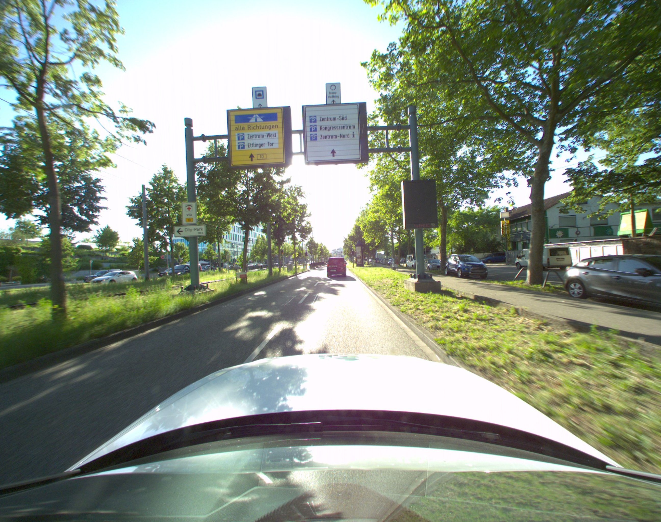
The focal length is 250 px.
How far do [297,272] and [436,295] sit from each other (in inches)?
854

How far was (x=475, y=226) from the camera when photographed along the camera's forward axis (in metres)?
41.0

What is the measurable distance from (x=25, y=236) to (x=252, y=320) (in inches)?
2235

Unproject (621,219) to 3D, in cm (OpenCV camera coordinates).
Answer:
(2557, -353, 2207)

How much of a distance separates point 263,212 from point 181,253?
3860 cm

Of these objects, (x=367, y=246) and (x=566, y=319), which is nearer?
(x=566, y=319)

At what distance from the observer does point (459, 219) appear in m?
43.1

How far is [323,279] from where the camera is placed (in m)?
19.1

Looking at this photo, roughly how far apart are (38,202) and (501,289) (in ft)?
81.0

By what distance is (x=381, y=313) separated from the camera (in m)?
6.91

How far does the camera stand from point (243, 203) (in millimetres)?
12884

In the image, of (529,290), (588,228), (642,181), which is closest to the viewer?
(529,290)

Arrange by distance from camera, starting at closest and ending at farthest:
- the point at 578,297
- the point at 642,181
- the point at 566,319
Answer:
the point at 566,319
the point at 578,297
the point at 642,181

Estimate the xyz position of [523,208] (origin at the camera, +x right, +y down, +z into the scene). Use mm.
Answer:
(31481, -8348, 41301)

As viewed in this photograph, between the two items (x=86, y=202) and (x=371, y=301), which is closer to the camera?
(x=371, y=301)

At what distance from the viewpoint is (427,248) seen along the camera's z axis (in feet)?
242

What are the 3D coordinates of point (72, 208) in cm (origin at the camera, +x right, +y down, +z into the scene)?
(-1579, -304, 1487)

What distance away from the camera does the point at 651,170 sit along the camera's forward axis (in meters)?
13.9

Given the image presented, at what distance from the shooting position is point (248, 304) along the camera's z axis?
8.84 metres

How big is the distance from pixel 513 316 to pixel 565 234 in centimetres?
3849

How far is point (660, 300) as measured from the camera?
5.76m

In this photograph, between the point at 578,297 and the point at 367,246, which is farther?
the point at 367,246

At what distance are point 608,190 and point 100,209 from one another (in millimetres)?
35725
